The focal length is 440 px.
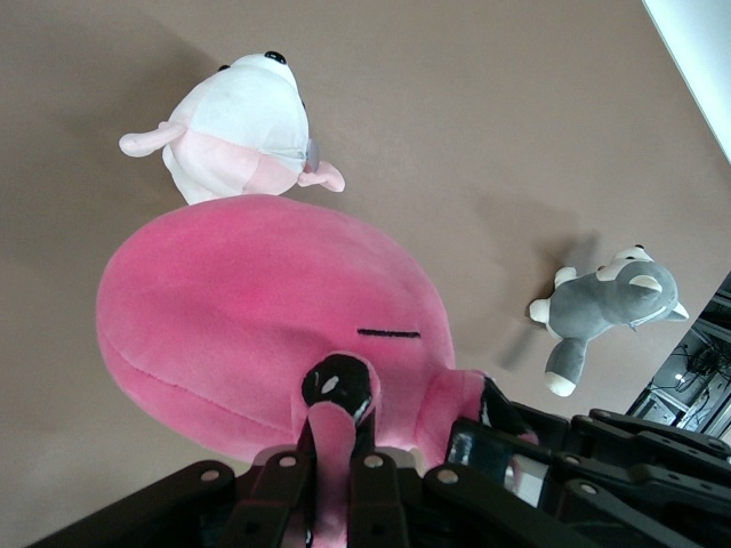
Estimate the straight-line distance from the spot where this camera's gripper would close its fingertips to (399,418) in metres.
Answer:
0.031

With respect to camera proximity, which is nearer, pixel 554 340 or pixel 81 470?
pixel 81 470

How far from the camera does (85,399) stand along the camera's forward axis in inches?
19.08

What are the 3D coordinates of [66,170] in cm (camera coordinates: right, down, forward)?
(-27.6, -9.9, 40.1)

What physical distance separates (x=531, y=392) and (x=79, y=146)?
31.42 inches

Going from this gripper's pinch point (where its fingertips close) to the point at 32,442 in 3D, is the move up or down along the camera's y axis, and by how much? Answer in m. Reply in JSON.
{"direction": "down", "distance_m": 0.115}

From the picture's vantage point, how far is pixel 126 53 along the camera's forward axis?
0.387 meters

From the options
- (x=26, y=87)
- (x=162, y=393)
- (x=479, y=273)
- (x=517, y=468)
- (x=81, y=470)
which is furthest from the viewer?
(x=479, y=273)

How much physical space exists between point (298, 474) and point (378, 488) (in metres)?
0.023

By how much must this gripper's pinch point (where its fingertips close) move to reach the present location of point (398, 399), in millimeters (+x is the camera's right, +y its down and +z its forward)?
(22, -12, 20)

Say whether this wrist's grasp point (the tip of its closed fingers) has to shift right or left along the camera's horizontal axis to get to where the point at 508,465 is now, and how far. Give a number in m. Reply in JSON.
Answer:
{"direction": "right", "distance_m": 0.061}

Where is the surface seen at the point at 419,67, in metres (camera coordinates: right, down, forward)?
(0.059, -0.244, 0.509)

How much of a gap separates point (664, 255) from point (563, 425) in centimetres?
84.6

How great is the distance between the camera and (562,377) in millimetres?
693

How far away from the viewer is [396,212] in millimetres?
567

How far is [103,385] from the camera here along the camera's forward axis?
1.600 ft

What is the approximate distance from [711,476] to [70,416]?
0.563 metres

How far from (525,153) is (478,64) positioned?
0.488 feet

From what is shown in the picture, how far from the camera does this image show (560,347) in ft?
2.366

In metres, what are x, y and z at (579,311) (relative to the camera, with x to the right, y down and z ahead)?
(0.327, 0.050, 0.685)

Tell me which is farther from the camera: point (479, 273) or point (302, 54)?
point (479, 273)

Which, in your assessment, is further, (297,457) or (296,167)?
(296,167)

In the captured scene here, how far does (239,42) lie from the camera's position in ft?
1.383

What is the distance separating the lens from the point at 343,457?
123mm

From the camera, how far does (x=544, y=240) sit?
703mm

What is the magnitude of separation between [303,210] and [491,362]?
623 millimetres

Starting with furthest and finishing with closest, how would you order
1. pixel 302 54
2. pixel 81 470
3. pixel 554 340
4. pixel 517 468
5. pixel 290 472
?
pixel 554 340 > pixel 81 470 > pixel 302 54 > pixel 517 468 > pixel 290 472
